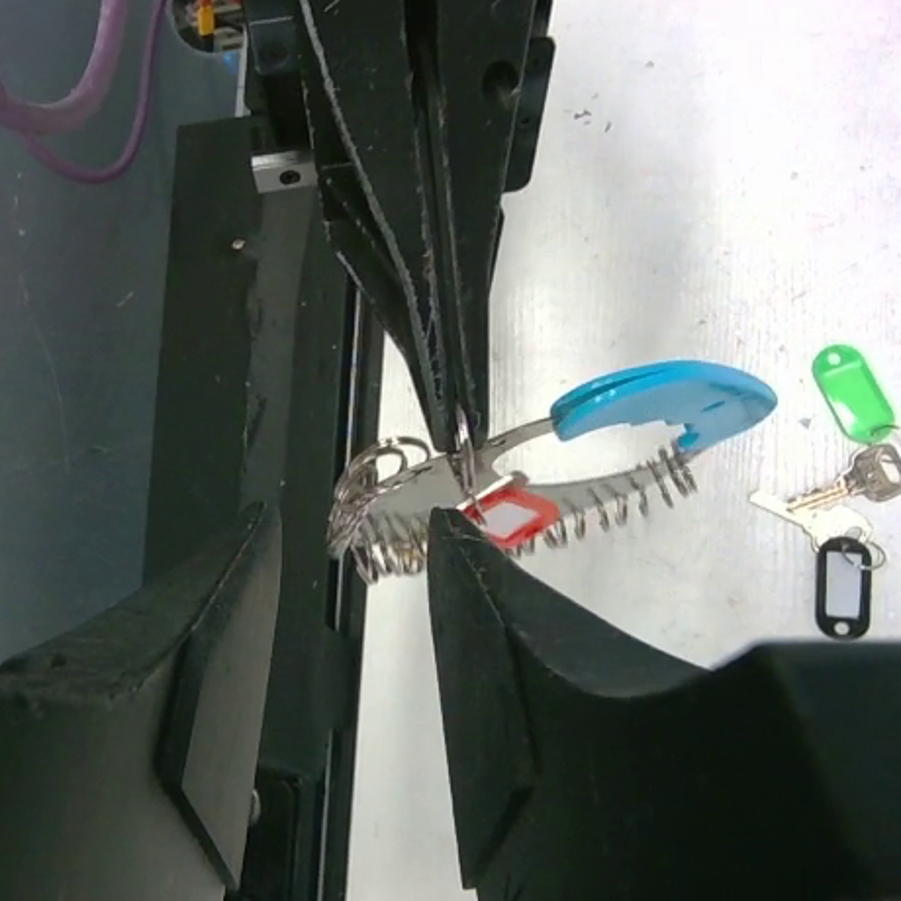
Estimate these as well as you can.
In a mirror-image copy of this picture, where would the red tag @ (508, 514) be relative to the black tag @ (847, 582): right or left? right
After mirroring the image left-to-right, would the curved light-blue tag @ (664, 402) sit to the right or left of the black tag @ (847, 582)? right
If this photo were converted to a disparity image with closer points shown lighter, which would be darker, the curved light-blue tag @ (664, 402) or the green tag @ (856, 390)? the green tag
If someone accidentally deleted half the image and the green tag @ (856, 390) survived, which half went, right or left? left
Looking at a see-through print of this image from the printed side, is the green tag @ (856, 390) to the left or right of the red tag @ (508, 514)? right
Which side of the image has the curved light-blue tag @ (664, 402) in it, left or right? right
